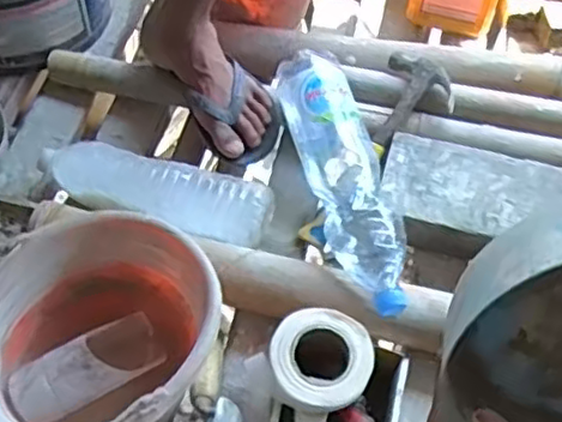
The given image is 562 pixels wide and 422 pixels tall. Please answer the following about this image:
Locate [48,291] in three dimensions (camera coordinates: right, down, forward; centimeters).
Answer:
(-24.6, 8.6, 76.7)

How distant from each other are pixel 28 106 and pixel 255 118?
373mm

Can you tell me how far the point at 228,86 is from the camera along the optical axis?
2.952ft

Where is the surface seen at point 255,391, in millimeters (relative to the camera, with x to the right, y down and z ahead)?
(-28, 200, 799)

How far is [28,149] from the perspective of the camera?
0.994 metres

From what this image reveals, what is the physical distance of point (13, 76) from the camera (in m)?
1.049

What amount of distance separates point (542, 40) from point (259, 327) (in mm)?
641

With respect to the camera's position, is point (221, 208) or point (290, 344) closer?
point (290, 344)

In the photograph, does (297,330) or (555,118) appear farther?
(555,118)

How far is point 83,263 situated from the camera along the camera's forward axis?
0.765 metres

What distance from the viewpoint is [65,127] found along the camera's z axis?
3.377 feet

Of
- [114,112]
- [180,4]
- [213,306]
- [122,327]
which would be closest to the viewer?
[213,306]

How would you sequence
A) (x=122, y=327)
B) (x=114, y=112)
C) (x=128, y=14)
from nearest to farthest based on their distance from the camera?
(x=122, y=327)
(x=114, y=112)
(x=128, y=14)

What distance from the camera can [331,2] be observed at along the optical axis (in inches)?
45.78

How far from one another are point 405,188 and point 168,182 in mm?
286

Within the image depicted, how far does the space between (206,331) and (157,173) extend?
27.3 centimetres

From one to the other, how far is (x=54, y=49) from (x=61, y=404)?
0.510 metres

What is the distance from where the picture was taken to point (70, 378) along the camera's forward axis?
2.375 ft

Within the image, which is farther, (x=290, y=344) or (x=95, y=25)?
(x=95, y=25)

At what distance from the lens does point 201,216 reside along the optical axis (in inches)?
34.18

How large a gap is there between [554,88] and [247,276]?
50.5 centimetres

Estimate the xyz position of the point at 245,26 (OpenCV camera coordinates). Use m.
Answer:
(-0.050, -0.258, 1.010)

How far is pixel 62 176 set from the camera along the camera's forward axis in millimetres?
901
